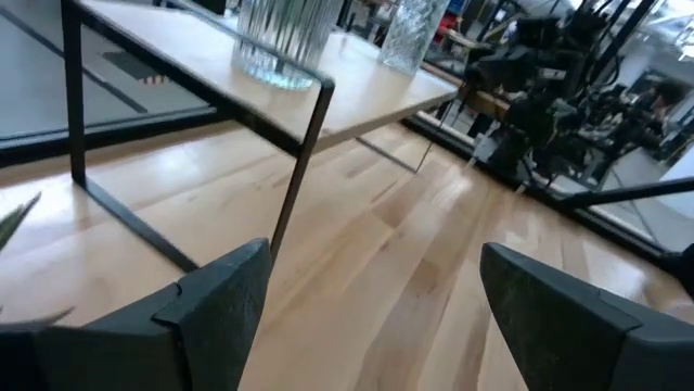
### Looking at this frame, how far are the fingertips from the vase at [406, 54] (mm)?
401 millimeters.

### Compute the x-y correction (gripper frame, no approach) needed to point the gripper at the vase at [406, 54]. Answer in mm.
62 millimeters to the right, 75 millimeters up.

